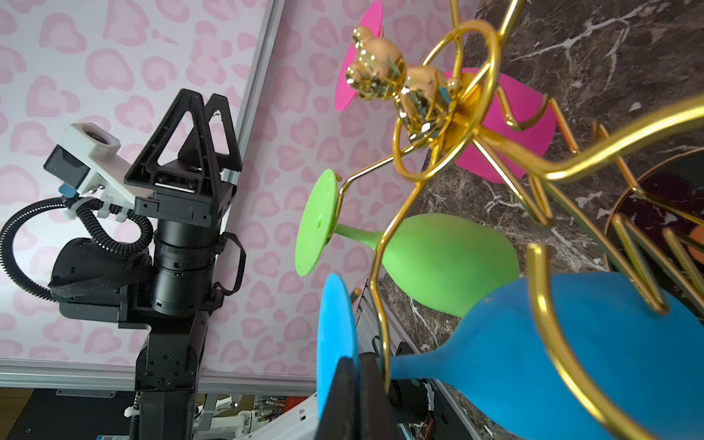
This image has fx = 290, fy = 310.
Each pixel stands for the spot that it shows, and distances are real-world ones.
The point at (x=496, y=432) and the point at (x=223, y=30) sit about 29.4 inches from each other.
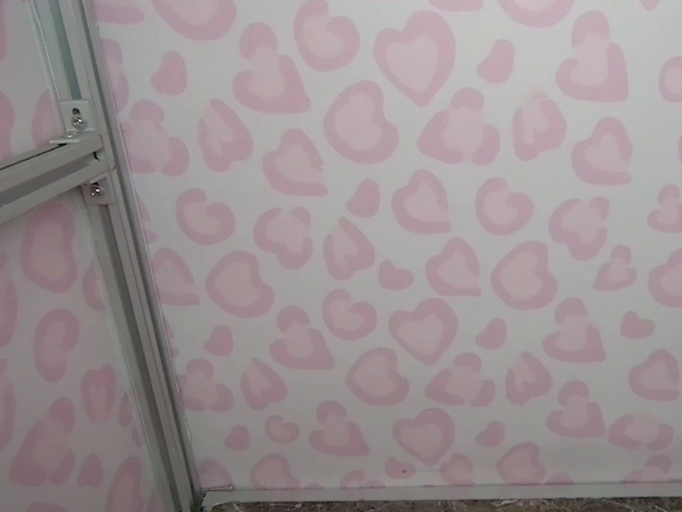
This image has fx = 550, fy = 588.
The point at (x=614, y=419) and the point at (x=43, y=305) sit about 23.0 inches from each other.
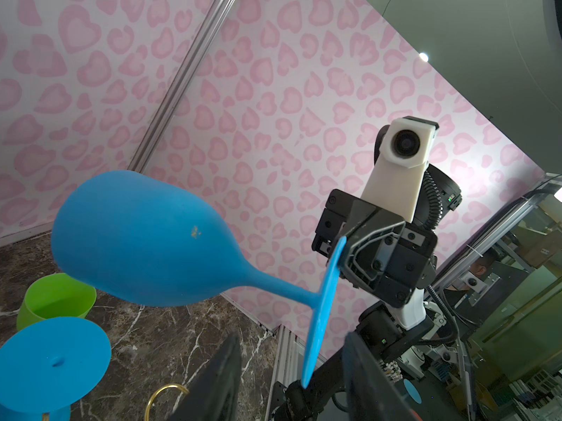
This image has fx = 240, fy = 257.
The point at (x=326, y=34) and the point at (x=267, y=79) sit about 8.1 inches from each other.
